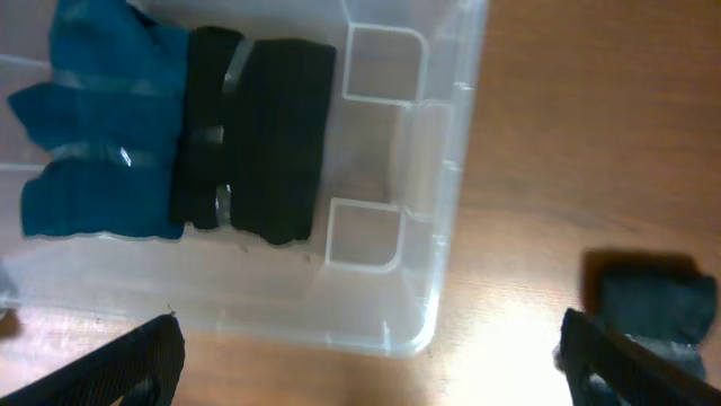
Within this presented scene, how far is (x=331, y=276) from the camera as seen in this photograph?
350 mm

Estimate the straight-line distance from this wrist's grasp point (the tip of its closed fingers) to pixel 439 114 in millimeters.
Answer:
211

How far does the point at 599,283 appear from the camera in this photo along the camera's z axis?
0.383 meters

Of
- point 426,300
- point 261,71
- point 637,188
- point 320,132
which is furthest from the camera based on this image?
point 637,188

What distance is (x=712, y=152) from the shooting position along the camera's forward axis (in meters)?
0.362

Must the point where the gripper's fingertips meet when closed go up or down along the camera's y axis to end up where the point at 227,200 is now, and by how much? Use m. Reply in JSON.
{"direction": "up", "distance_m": 0.036}

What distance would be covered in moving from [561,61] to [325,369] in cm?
40.8

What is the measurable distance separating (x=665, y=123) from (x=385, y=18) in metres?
0.295

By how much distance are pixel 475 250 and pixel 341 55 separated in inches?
9.55

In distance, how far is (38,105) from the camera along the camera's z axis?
0.306 m

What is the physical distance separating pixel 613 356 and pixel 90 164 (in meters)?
0.365

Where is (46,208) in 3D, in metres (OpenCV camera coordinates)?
(-0.253, 0.005, 0.295)

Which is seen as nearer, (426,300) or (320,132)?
(426,300)

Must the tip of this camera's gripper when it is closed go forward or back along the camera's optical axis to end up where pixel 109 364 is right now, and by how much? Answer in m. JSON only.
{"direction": "back", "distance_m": 0.026}

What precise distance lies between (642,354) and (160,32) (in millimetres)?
372

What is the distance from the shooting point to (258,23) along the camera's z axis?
14.10 inches

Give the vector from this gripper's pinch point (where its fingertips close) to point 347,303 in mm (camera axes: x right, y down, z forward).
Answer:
(-8, 51, 211)

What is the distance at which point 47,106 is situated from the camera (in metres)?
0.307

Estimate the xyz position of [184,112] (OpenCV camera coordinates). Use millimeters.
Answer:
(-152, -79, 320)

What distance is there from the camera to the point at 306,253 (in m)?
0.393

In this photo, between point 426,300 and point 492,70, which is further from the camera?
point 492,70

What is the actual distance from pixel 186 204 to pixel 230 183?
0.047 m

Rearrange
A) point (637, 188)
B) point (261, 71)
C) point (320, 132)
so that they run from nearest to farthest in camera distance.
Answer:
point (261, 71) < point (320, 132) < point (637, 188)

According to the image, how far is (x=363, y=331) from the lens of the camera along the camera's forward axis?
10.72 inches

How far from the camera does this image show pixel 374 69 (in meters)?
0.361

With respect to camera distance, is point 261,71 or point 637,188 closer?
point 261,71

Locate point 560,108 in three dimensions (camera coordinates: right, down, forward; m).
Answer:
(0.203, -0.092, 0.362)
